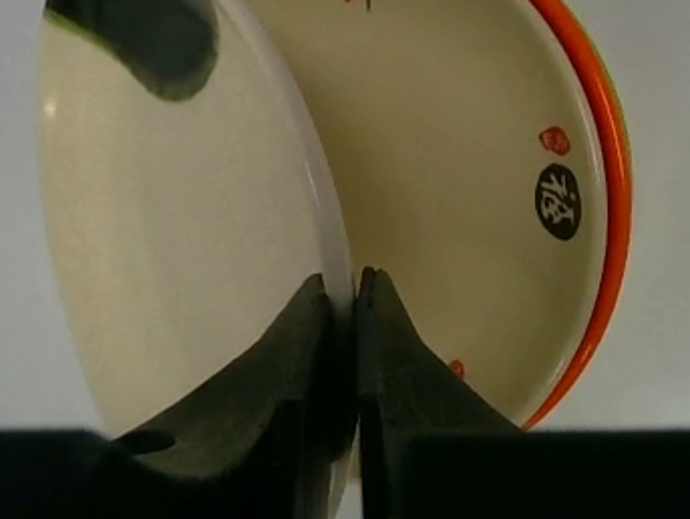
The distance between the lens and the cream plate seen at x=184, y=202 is 199 mm.
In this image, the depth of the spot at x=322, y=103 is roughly 224 mm.
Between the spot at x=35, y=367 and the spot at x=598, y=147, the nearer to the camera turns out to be the spot at x=598, y=147.
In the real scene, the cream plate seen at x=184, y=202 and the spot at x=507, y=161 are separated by 81 mm, point to point.
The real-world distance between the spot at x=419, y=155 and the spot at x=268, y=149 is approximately 56 mm.
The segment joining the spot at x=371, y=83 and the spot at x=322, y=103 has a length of 17 mm.
